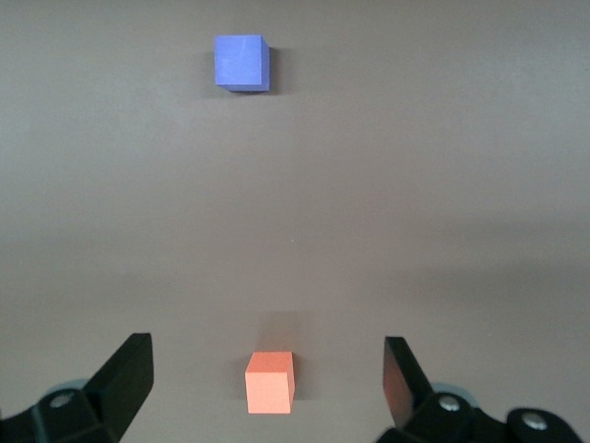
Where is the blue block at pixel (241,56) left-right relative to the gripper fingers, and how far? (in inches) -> 2.2 in to the left
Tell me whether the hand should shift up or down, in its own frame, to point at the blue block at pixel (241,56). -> Up
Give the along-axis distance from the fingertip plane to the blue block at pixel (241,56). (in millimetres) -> About 351 mm
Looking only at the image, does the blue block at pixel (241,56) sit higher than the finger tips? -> Yes
